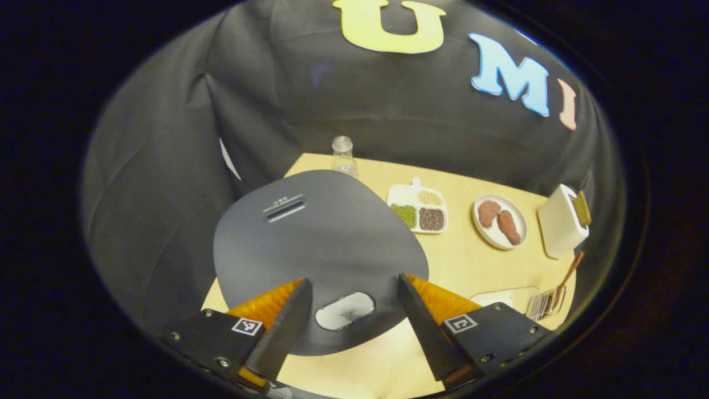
Estimate the camera's range to the surface at (448, 197). Use cm.
=> roughly 50.1 cm
Estimate the camera's range to the surface at (384, 183). Use cm.
=> roughly 53.7 cm
Estimate the camera's range to the surface at (263, 146). Use cm.
=> roughly 67.0 cm
Estimate the camera's range to the surface at (257, 276). Use cm.
=> roughly 15.6 cm
Estimate the camera's range to the surface at (214, 204). Use cm.
=> roughly 62.8 cm
Estimate the camera's range to the surface at (268, 203). Use cm.
=> roughly 21.5 cm
camera to the surface at (482, 251) distance pls
Use cm.
=> roughly 36.2 cm
